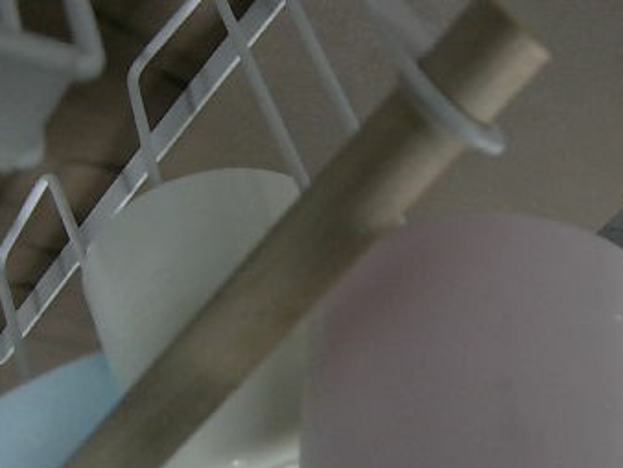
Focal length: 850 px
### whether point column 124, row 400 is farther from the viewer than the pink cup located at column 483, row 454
Yep.

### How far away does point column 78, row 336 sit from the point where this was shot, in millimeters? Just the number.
373

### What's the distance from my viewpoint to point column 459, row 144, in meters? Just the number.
0.121

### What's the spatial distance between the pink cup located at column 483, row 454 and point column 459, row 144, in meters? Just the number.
0.047

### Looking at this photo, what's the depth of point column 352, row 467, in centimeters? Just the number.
13.7

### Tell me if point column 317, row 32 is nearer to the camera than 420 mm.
Yep.

